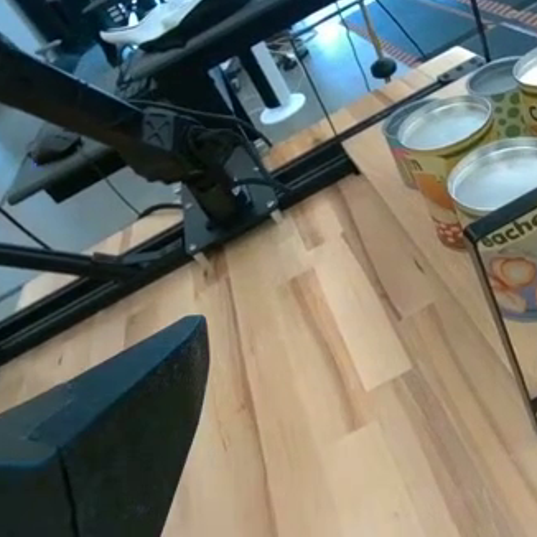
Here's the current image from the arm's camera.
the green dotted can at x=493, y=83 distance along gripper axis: 414 mm
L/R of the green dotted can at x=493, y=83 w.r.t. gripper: Right
